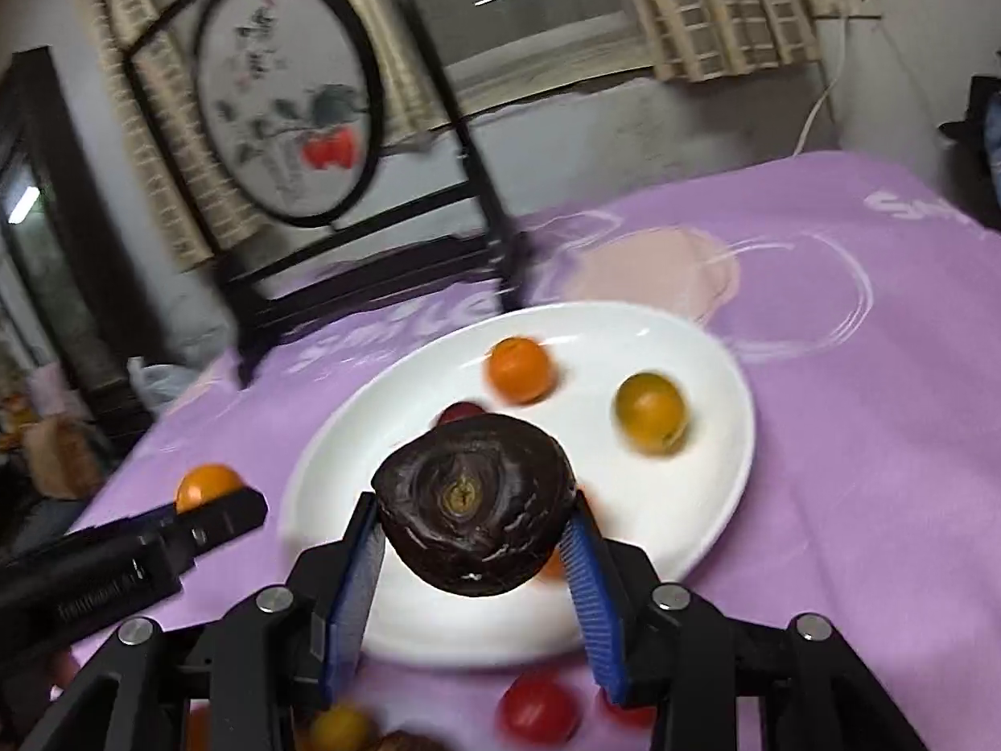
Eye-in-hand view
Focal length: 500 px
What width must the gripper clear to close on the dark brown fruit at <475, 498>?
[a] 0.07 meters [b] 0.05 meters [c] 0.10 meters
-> [b] 0.05 meters
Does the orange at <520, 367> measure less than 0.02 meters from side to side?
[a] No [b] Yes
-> [a] No
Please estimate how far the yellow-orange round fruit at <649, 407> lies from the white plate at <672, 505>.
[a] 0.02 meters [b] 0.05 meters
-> [b] 0.05 meters
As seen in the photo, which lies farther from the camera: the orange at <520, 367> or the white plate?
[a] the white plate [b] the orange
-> [b] the orange
